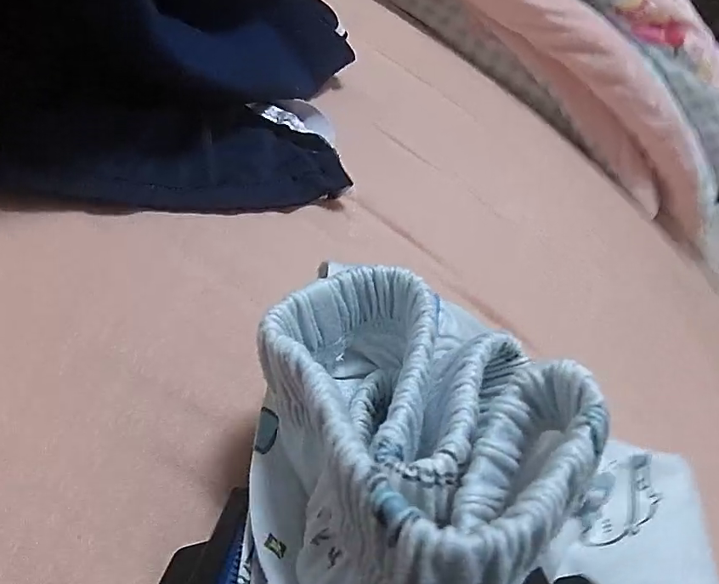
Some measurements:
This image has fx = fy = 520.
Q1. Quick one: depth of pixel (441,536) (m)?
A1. Depth: 0.064 meters.

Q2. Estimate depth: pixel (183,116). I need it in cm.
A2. Depth: 18.7 centimeters.

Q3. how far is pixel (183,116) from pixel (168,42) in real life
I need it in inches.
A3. About 1.5 inches, straight-line.

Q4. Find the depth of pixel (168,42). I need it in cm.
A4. 15.2 centimeters from the camera.

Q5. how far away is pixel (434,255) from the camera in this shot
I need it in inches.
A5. 10.1 inches.

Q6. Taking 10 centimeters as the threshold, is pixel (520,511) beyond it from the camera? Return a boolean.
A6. false

